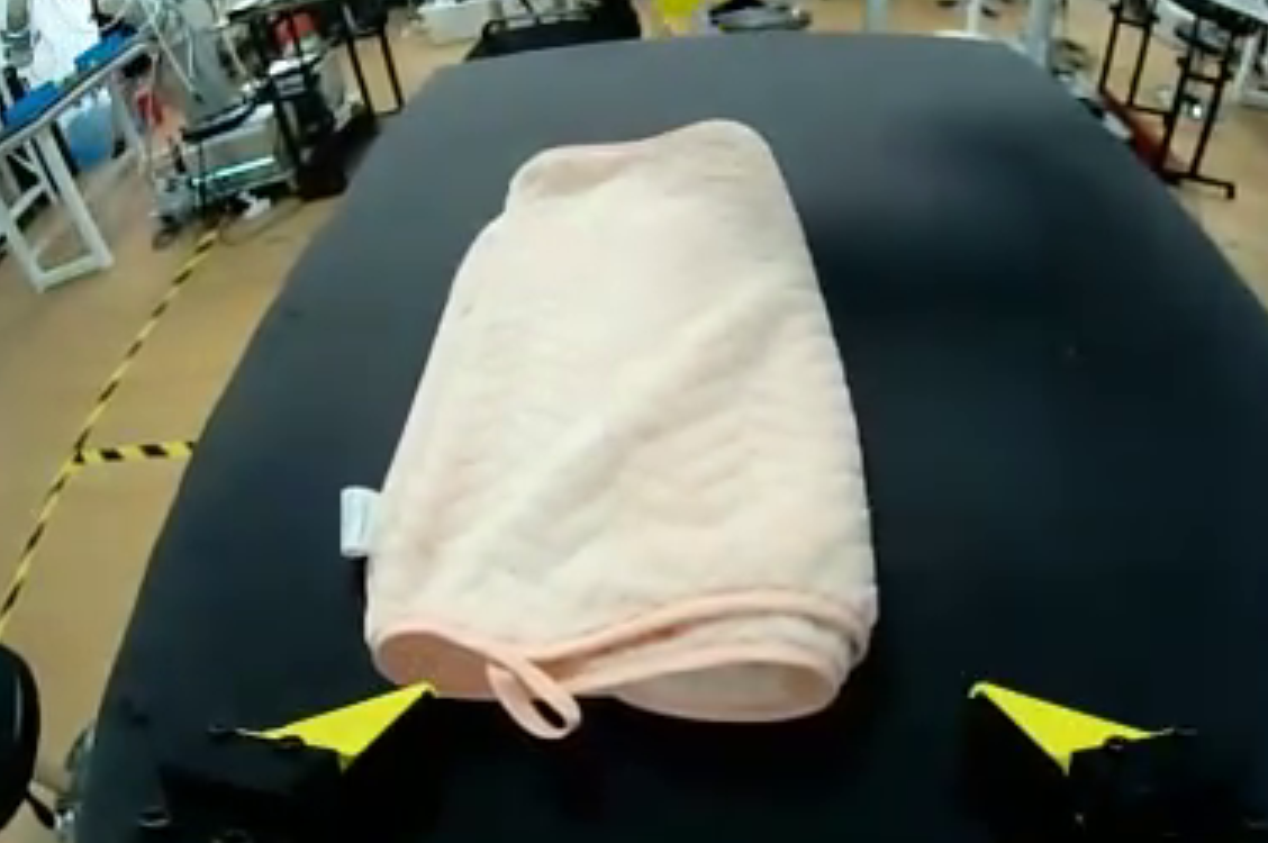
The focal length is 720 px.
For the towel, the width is 7.5in.
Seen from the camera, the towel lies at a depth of 10.7in.
